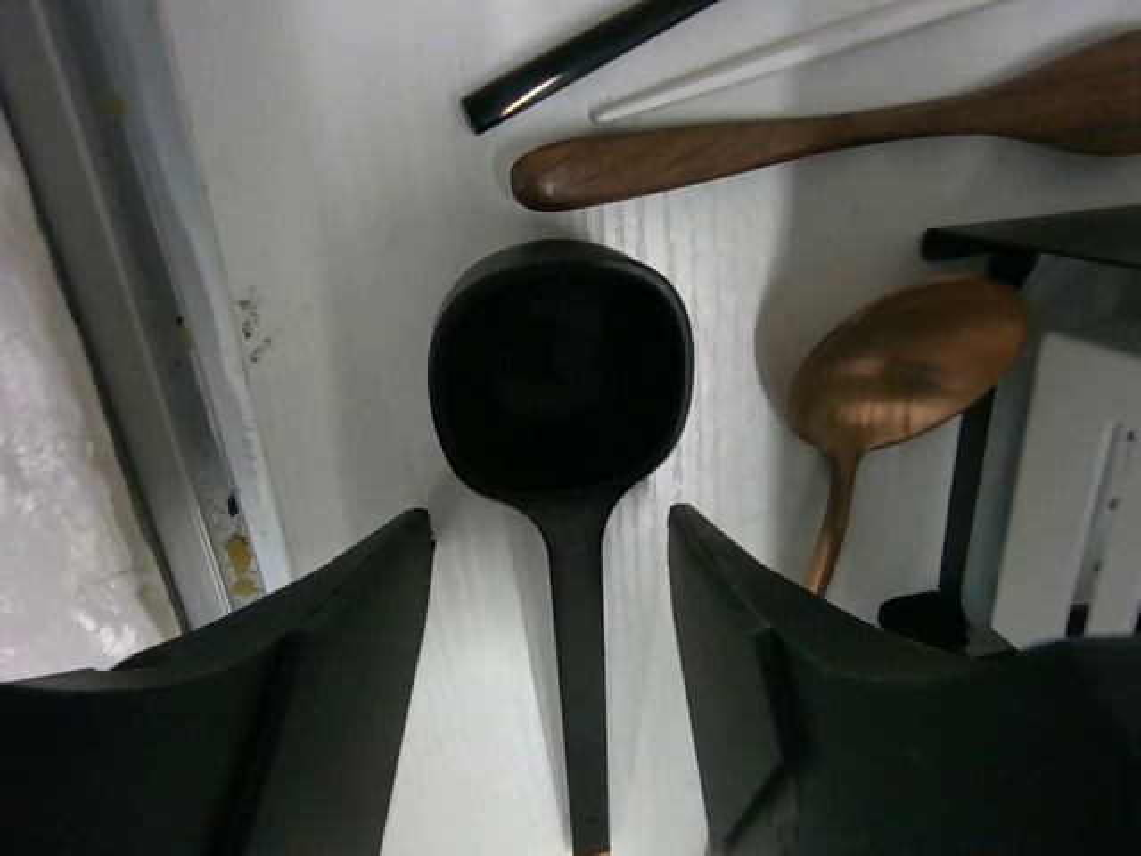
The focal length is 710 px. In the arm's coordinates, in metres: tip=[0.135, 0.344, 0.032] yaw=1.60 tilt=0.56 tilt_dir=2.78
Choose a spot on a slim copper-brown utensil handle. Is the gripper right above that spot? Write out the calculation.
Slim copper-brown utensil handle: at (1079, 102)
Spot straight below the gripper: (549, 524)
Offset right in the image ≈ 0.112 m
Offset up in the image ≈ 0.081 m
Image right, in the arm's axes = (cos(yaw), sin(yaw)) = (cos(1.60), sin(1.60)) = (-0.029, 1.000)
Image up, in the arm's axes = (-sin(yaw), cos(yaw)) = (-1.000, -0.029)
Move = offset right × image right + offset up × image up = 0.112 × (-0.029, 1.000) + 0.081 × (-1.000, -0.029) = (-0.084, 0.110) m
Goal = tip + move = (0.135, 0.344) + (-0.084, 0.110) = (0.051, 0.454) m
Length of the move = √((-0.084)² + 0.110²) = 0.138 m
Lined up (within 0.02 m)? 0.138 ≥ 0.02, so no
